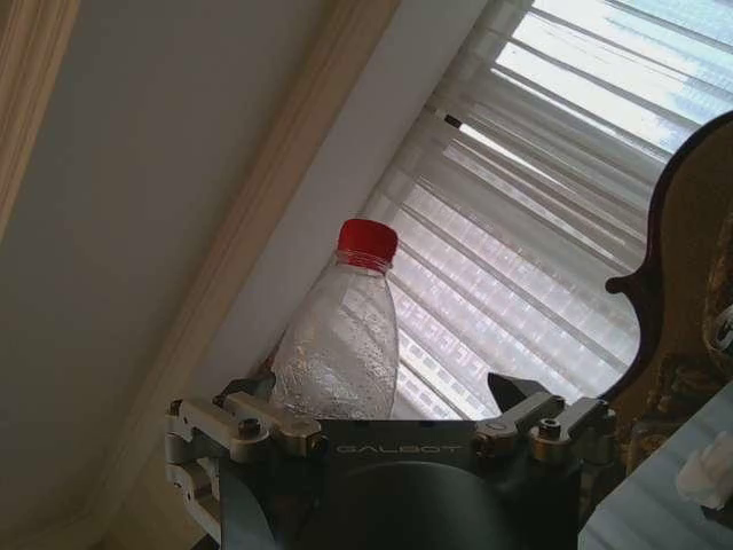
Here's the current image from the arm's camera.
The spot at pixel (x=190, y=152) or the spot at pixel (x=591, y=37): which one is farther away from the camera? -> The spot at pixel (x=591, y=37)
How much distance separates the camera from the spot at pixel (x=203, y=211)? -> 202 centimetres
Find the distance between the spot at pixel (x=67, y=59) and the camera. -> 125 centimetres
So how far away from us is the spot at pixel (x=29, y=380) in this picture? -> 184 centimetres
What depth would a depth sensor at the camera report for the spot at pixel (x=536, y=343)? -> 237 centimetres
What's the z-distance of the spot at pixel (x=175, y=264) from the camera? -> 209 centimetres
